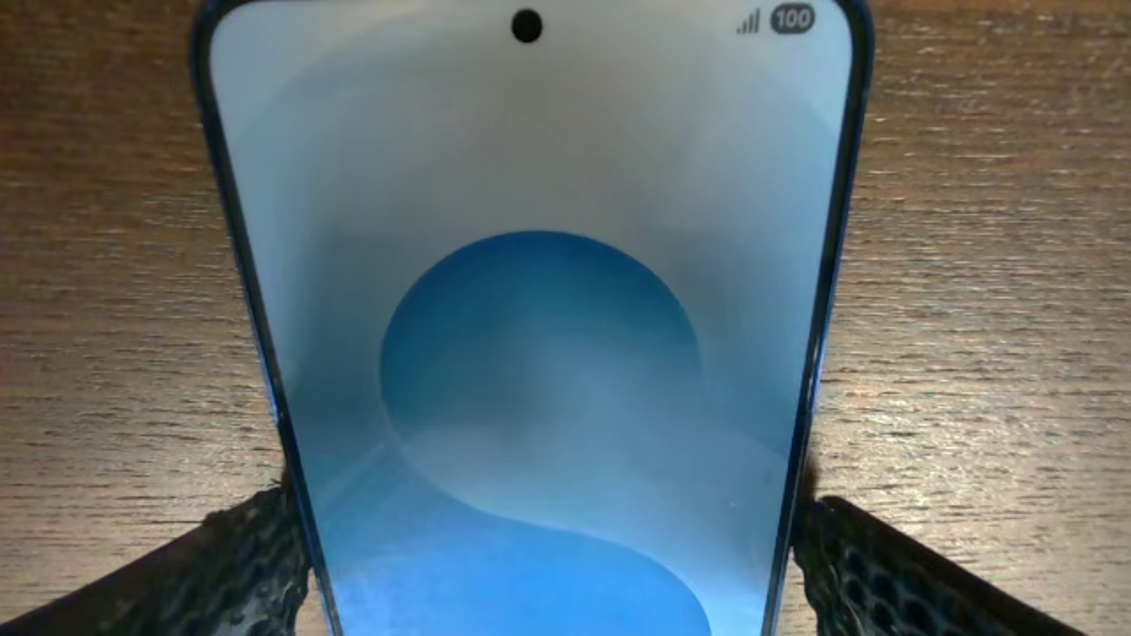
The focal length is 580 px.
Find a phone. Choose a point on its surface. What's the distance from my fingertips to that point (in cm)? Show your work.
Where the fingertips would meet: pixel (560, 522), depth: about 9.5 cm
Phone: pixel (536, 177), depth: about 7.1 cm
Ahead = object depth - fingertip depth = 7.1 - 9.5 = -2.4 cm
Right of the fingertips: about -0.3 cm
Down from the fingertips: about -5.1 cm
Distance = sqrt(ahead^2 + right^2 + down^2) = sqrt((-2.4)^2 + (-0.3)^2 + (-5.1)^2) = 5.6 cm
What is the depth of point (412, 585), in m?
0.094
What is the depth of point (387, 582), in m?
0.094
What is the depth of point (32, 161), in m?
0.076
